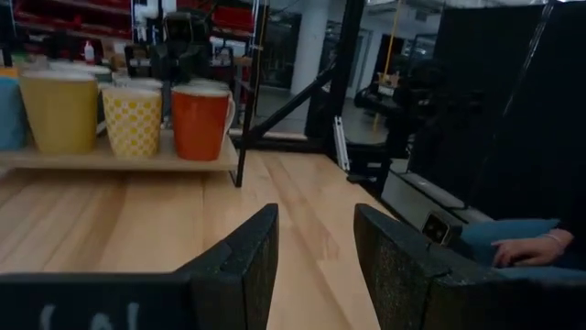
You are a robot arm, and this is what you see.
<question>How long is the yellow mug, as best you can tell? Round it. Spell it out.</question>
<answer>Thirteen centimetres</answer>
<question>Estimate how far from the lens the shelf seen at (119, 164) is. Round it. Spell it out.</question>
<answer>Forty-seven centimetres</answer>
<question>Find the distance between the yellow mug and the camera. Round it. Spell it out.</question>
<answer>Forty-four centimetres</answer>
